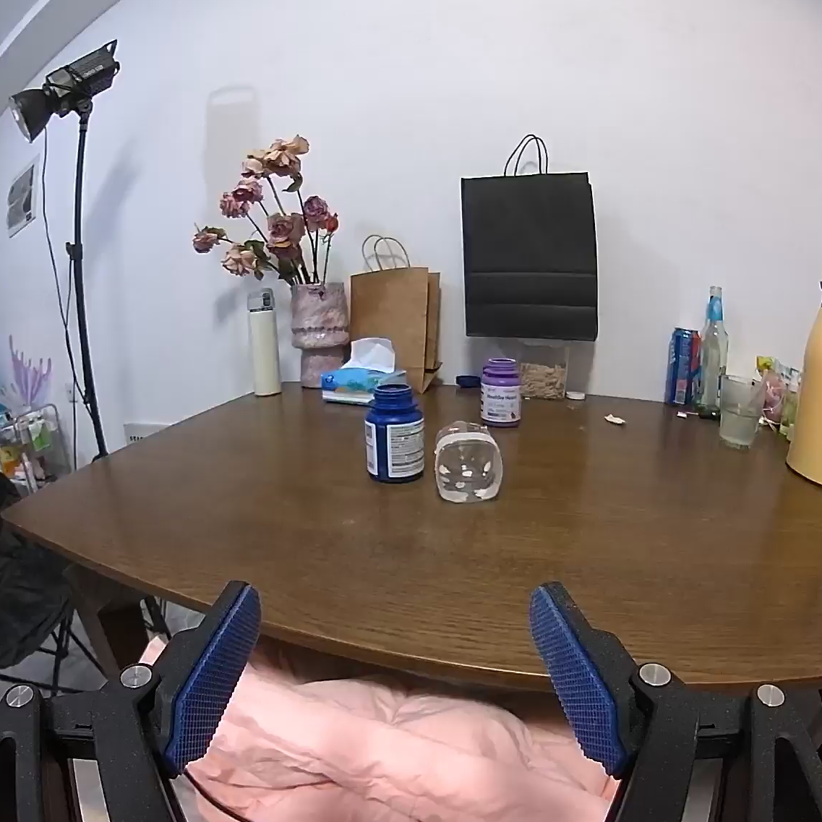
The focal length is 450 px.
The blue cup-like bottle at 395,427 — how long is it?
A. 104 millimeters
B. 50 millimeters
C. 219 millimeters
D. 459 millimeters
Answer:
A
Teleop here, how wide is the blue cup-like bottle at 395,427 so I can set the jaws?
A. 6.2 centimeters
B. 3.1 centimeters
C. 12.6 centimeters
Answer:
A
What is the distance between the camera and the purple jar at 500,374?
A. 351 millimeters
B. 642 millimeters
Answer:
B
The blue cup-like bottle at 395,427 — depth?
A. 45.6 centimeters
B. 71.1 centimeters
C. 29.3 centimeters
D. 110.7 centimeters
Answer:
A
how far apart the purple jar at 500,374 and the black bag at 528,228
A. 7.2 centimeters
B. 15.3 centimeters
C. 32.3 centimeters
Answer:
C
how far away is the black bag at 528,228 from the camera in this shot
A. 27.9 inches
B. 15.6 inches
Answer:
A
